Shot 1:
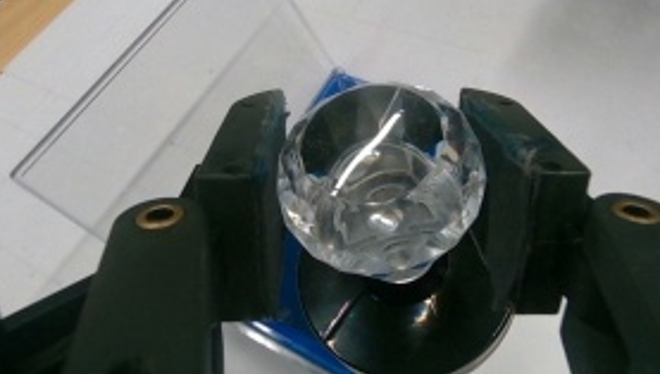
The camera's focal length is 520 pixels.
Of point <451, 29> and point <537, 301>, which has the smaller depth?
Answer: Point <537, 301>
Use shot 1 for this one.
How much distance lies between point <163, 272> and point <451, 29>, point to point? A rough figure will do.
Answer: 27 cm
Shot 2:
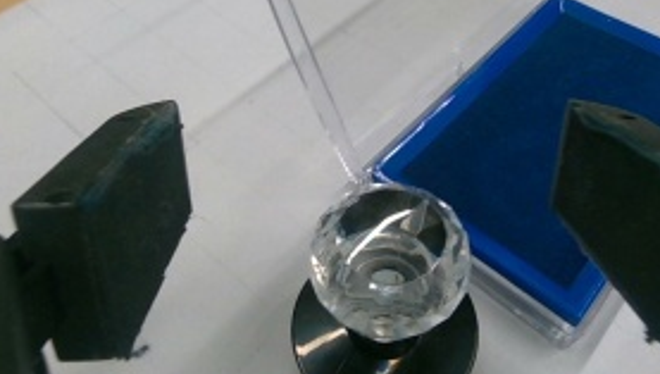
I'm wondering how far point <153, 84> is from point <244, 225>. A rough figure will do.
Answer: 9 cm
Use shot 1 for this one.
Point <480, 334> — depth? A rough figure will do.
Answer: 11 cm
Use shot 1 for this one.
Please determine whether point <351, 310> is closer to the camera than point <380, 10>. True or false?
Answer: True
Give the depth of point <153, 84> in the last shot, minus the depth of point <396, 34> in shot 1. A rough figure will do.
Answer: -6 cm
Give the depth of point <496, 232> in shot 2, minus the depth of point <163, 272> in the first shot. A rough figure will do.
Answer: 10 cm
